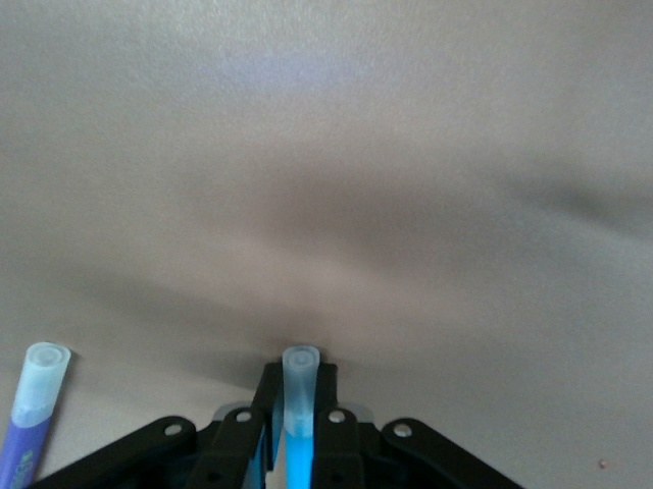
### Estimate the real-world distance between point <248, 29> and point <383, 445>. (Unit: metres) Roughly is fine.
Approximately 0.13 metres.

### Estimate the real-world distance between point <498, 66> and point <140, 77>. (Unit: metres) Roughly is fine.
Approximately 0.11 metres.

### Estimate the real-world distance between point <68, 55> and point <43, 172>. (Unit: metres) Roughly is fine.
Approximately 0.04 metres.

### Please report the distance between the lens and point <498, 66>. (Unit: metres) Roughly is fine.
Approximately 0.12 metres.

### From the camera's viewpoint, is point <43, 172> closer in than point <383, 445>?
No.

### Work out how far point <68, 55> is from the camera's viewpoint. (Unit: metres) Roughly is fine.
Approximately 0.13 metres.

